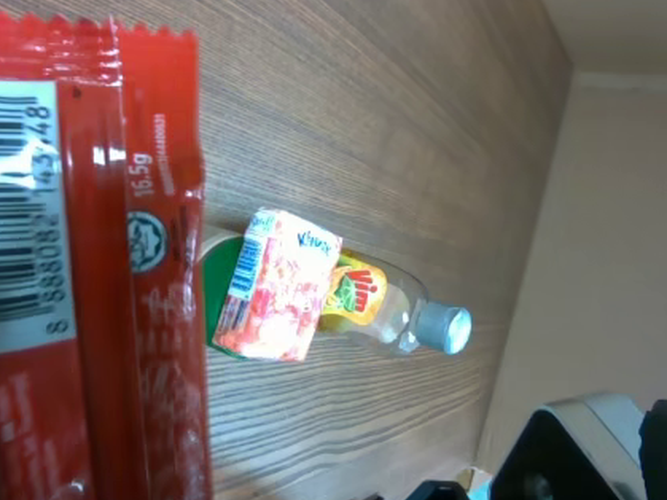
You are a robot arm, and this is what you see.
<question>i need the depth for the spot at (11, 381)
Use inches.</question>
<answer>Somewhere near 2.7 inches.</answer>
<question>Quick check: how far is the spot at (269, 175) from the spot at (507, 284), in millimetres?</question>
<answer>Looks like 616 millimetres.</answer>
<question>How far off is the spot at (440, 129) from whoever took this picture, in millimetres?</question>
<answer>Somewhere near 575 millimetres.</answer>
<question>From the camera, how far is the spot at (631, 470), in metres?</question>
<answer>Looks like 0.101 metres.</answer>
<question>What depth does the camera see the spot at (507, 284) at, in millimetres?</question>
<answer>Looks like 883 millimetres.</answer>
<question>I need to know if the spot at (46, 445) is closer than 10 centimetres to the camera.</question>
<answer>Yes.</answer>
